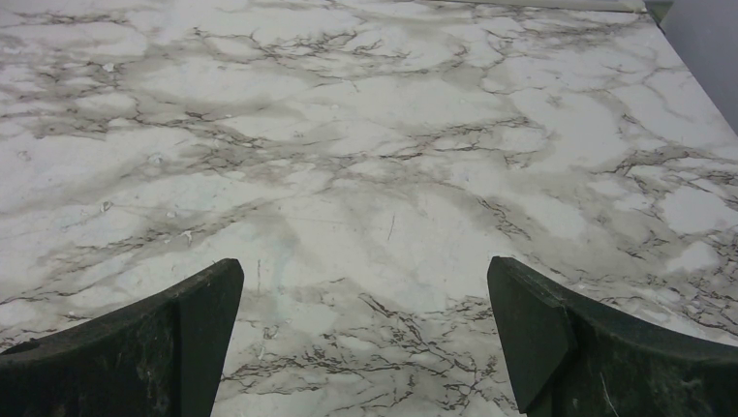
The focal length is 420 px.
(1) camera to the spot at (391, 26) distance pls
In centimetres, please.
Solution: Approx. 40.4 centimetres
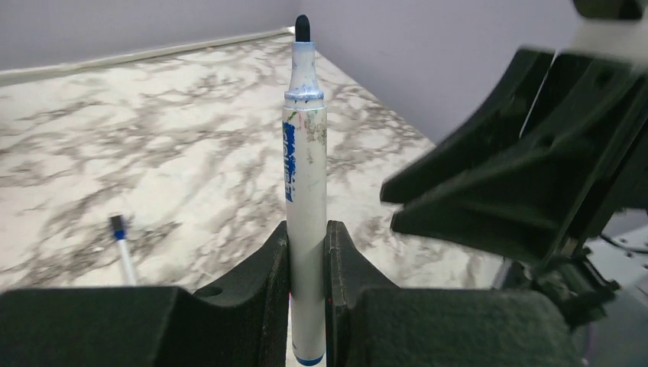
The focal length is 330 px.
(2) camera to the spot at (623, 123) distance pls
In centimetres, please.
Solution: Approx. 13.6 centimetres
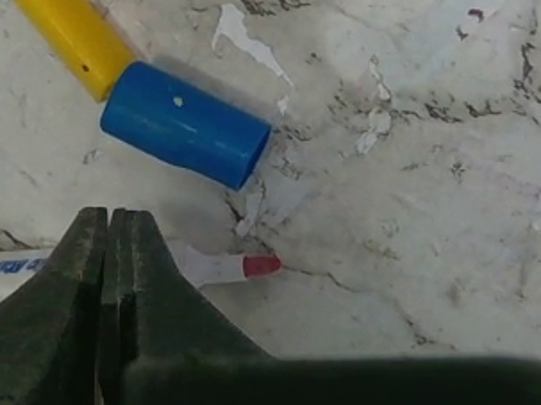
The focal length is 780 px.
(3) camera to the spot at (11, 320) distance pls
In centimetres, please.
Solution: Approx. 8.8 centimetres
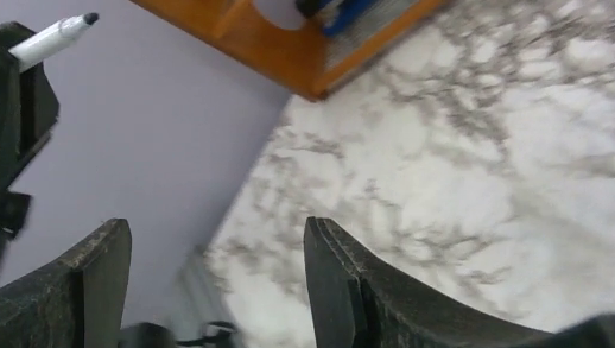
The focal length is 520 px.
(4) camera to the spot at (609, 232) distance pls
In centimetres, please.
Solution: Approx. 30.7 centimetres
